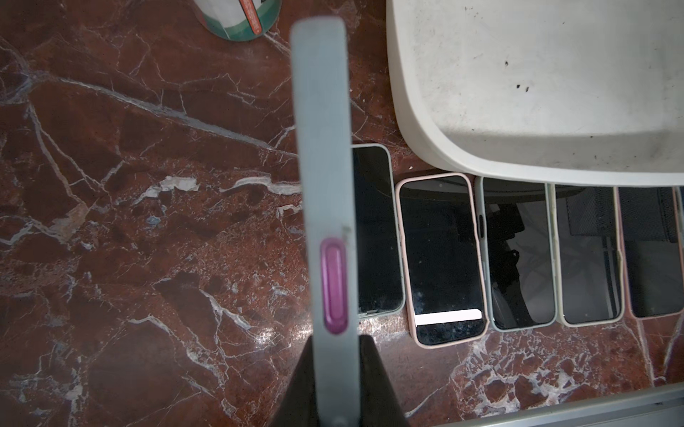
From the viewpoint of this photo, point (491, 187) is 23.4 centimetres away.
